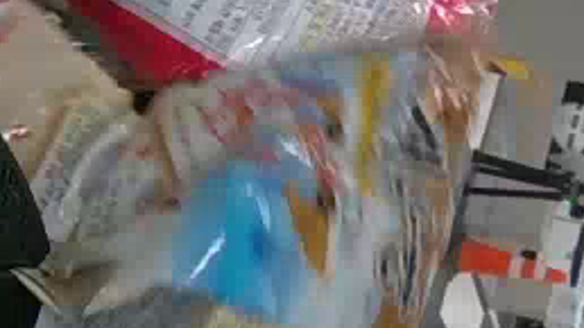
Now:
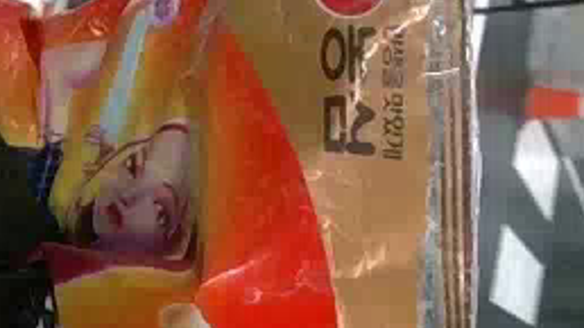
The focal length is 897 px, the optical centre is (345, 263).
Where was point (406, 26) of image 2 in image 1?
out of view
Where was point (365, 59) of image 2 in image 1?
out of view
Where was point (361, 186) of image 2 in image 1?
out of view
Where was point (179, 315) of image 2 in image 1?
out of view
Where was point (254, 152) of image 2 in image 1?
out of view
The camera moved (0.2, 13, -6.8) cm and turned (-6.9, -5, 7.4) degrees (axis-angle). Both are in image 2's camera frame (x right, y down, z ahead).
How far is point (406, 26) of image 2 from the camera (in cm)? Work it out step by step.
Same point in image 1: out of view, so can't triangulate
Depth by eye ≈ 14.3 cm
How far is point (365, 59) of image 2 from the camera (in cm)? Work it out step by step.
Same point in image 1: out of view, so can't triangulate
Depth by eye ≈ 14.3 cm
